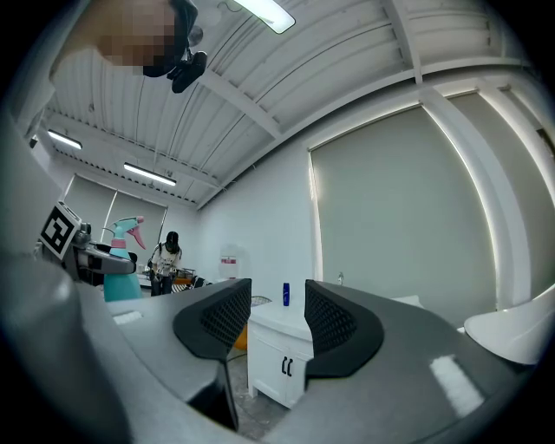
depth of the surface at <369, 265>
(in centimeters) ~88.7 cm
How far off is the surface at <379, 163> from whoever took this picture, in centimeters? ~100.6 cm
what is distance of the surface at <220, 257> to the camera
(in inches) ~64.0 in
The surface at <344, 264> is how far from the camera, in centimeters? ~101.7 cm
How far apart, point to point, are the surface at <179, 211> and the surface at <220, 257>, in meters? ~3.126 m
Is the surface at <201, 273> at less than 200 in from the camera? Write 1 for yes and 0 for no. 1
